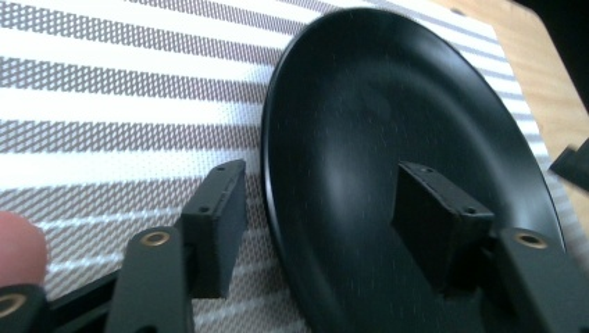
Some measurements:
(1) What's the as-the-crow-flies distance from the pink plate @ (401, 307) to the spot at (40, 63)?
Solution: Not found.
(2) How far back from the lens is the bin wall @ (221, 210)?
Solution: Not found.
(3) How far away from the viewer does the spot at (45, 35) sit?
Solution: 0.106 m.
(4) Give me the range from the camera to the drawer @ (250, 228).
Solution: Can't see any drawer.
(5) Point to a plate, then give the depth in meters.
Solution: (389, 124), 0.177 m
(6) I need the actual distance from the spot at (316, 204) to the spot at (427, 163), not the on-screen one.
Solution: 0.090 m.
